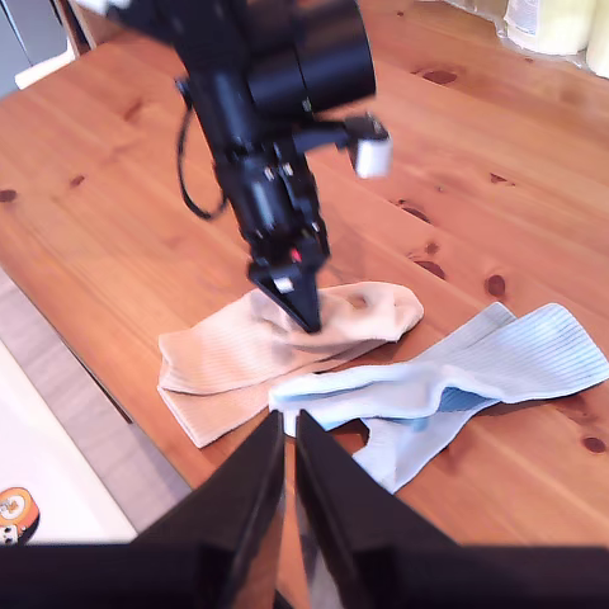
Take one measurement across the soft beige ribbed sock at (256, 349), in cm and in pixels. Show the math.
Real size ≈ 20.2 cm
Opposite edges: (165, 400), (378, 283)
Apparent size = √((378 - 165)² + (400 - 283)²) = 243 px
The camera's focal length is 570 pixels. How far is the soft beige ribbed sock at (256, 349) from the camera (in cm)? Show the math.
Distance from the camera = focal length × real size / apparent size = 570 × 20.2 / 243 = 47.4 cm
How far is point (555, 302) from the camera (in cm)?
47.0
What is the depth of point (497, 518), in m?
0.376
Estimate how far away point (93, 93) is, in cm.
77.2
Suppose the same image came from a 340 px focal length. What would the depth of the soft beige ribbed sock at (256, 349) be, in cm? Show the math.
Distance from the camera = focal length × real size / apparent size = 340 × 20.2 / 243 = 28.3 cm
